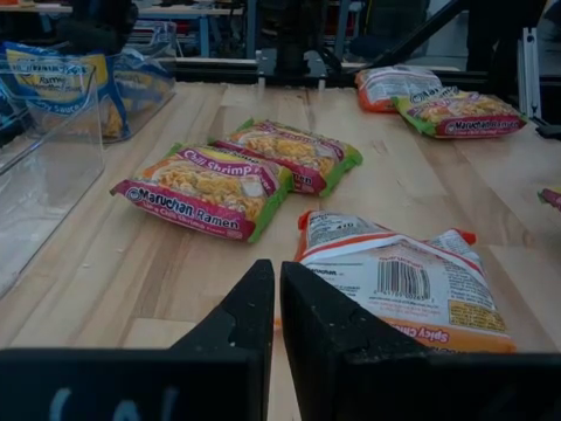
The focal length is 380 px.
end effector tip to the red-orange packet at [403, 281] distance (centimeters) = 14.7
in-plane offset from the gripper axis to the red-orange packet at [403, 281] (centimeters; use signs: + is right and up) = [8.4, -6.1]
